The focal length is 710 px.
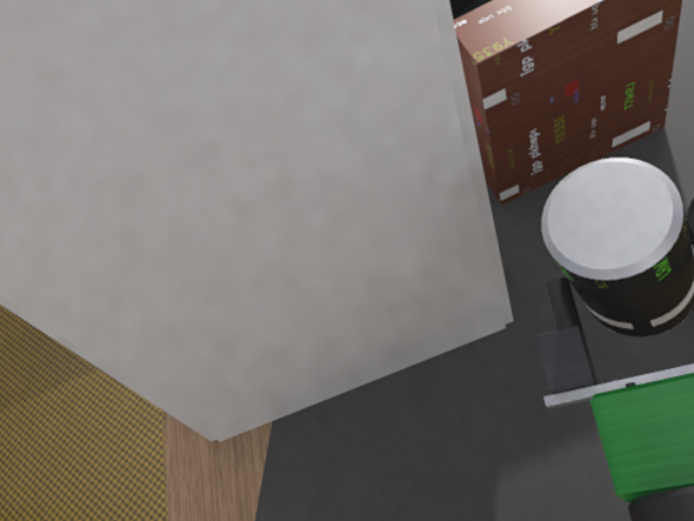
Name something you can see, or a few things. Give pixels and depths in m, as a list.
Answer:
- can (624, 245): 0.352 m
- box (573, 61): 0.583 m

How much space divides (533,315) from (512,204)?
0.122 metres

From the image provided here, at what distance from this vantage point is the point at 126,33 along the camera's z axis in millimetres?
299

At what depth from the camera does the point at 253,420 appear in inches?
25.47

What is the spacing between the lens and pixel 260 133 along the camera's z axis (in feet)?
1.209

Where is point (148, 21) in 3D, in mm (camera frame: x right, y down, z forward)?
(-85, -102, 298)

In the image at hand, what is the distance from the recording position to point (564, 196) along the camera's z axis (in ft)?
1.228

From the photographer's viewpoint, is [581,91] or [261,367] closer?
[261,367]

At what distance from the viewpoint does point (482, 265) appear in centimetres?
54.3

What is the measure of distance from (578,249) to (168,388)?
0.339 m

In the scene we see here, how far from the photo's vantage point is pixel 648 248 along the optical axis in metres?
0.346

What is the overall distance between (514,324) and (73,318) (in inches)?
15.01

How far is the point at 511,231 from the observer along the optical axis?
0.690 m

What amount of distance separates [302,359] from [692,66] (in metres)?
0.489

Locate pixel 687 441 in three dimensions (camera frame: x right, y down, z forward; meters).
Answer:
(0.165, 0.088, 0.354)

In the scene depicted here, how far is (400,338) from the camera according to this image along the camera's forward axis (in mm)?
600
